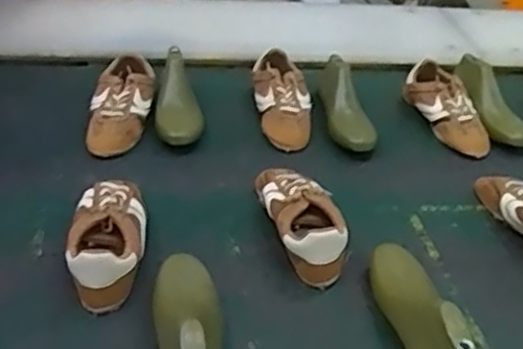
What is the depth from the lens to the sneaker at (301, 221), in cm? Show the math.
Opposite edges: (274, 167), (333, 284)
Real size across the view ≈ 17.7 cm
Size in the image = √((333 − 274)² + (284 − 167)²) = 131 px
Focal length ≈ 660 px
Depth = focal length × real size / size in the image = 660 × 17.7 / 131 = 89.2 cm
